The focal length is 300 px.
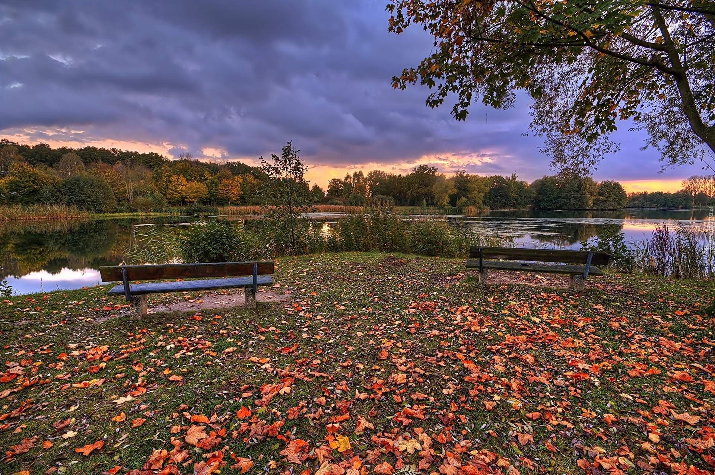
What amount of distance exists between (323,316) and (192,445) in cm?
267

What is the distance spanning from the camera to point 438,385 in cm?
294

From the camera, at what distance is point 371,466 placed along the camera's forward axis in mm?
2051

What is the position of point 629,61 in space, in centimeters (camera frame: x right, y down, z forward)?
(455, -293, 495)

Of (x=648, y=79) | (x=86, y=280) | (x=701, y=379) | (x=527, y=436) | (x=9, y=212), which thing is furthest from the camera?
(x=9, y=212)

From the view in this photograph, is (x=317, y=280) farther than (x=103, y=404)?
Yes

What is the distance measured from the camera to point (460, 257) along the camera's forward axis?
11.3m

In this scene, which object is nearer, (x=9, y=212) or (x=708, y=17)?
(x=708, y=17)

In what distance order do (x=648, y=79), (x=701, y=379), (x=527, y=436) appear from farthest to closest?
(x=648, y=79) → (x=701, y=379) → (x=527, y=436)

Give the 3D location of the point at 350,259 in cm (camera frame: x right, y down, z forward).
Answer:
(-22, 70, 947)

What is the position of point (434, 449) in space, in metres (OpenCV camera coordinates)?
(0.57, 1.57, 2.19)

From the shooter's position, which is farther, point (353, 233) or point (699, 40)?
point (353, 233)

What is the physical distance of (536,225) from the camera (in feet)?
84.6

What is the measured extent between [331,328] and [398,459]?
7.68 ft

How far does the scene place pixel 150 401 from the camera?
2.65 meters

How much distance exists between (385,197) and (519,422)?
4276 cm

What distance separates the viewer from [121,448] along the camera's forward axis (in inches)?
84.2

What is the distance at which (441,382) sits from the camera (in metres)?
2.99

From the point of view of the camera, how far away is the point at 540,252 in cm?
598

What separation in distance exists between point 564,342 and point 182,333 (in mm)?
5006

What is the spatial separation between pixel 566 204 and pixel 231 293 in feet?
233

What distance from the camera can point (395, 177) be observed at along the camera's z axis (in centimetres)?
7519

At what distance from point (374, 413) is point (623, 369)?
2.78 metres
